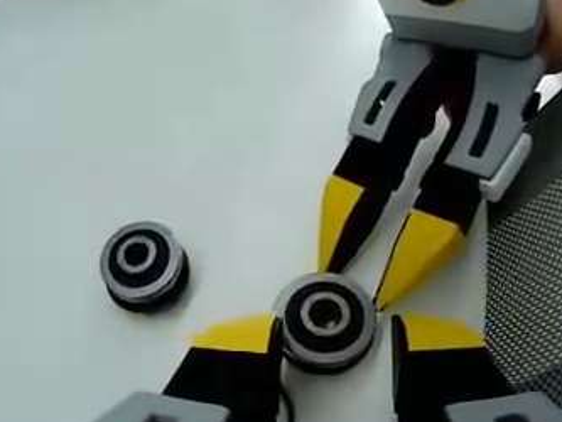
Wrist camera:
Operator: Depth check: which is nearer the camera, the spot at <145, 201> or the wheel @ <328, 319>? Use a full sentence.
Robot: Comparing how far the spot at <145, 201> and the wheel @ <328, 319> are from the camera, the nearer is the wheel @ <328, 319>.
Operator: From this vantage point, how far off is the table @ <71, 81>? Use a full sentence.
Robot: The range from the camera to the table @ <71, 81> is 294 mm.
Operator: In this picture, how far from the camera is the spot at <510, 63>? Use a full sentence.
Robot: The distance from the camera to the spot at <510, 63> is 125 mm.
